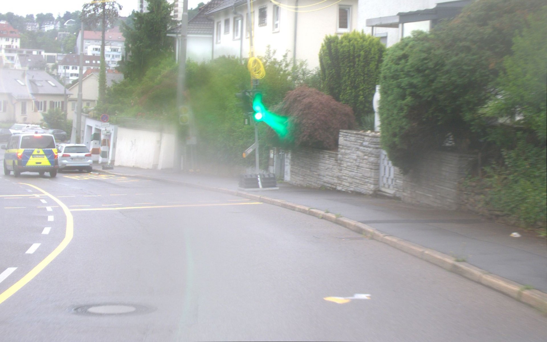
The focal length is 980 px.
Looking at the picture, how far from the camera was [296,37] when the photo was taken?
48.2 metres

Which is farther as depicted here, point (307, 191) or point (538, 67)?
point (307, 191)

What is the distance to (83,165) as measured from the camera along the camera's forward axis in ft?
160

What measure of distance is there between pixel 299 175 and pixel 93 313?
2269 centimetres

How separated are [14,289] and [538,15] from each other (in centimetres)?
1158

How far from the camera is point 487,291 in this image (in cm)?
1011

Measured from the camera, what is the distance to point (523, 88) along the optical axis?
55.0 ft

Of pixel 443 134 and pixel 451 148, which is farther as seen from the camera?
pixel 451 148

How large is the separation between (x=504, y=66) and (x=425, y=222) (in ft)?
10.5

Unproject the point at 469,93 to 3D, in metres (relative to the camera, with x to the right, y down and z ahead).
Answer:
(3.72, -1.38, 18.35)

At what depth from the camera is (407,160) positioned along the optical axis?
21070 millimetres

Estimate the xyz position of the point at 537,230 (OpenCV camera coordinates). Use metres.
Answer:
(4.30, 1.02, 15.83)

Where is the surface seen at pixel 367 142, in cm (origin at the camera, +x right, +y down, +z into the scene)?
(251, -66, 2560)

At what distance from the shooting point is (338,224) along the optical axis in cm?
1838

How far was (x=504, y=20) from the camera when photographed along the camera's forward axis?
61.1 ft

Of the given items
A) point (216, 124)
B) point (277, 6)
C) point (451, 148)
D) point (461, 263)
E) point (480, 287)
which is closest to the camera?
point (480, 287)

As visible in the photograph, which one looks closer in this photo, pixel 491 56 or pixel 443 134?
pixel 491 56

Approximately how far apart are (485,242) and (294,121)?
15507mm

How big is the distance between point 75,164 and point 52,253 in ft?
114

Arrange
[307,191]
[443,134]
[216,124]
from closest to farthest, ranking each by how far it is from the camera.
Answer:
[443,134] → [307,191] → [216,124]

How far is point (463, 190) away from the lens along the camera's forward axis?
19.6 metres

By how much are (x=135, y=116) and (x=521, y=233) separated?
45867 mm

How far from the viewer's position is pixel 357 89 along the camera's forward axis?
29644 mm
